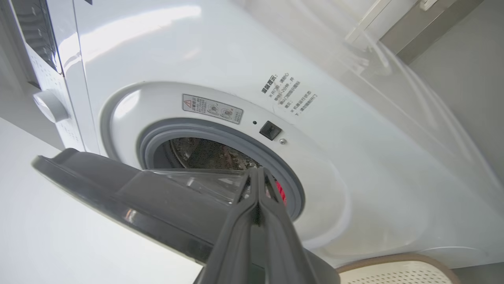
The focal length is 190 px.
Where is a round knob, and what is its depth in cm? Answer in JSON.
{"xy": [49, 106], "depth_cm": 30.0}
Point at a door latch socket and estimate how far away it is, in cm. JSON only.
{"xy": [270, 129], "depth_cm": 24.6}
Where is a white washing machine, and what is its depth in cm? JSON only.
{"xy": [354, 157], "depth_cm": 21.7}
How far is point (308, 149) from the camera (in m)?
0.249
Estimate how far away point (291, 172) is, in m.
0.292
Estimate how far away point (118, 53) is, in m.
0.208
